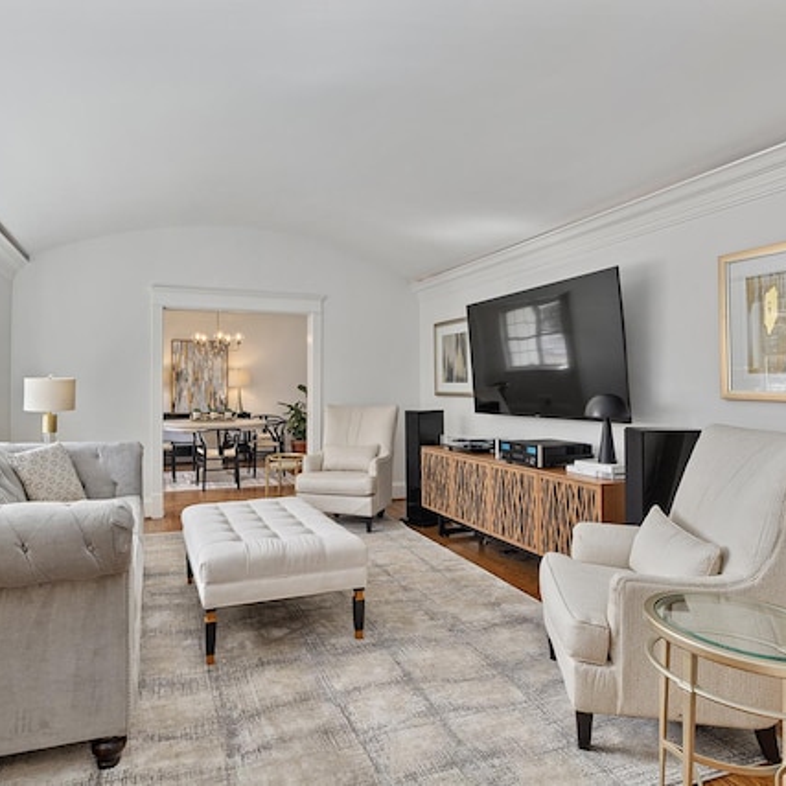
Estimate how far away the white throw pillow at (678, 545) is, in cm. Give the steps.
Edges: (641, 524), (717, 575)
Physical size ~ 33.0 cm
Size in the image = sqrt((717 - 641)**2 + (575 - 524)**2) = 92 px
Focal length ~ 590 px
Depth = focal length * physical size / size in the image = 590 * 33.0 / 92 = 211.6 cm
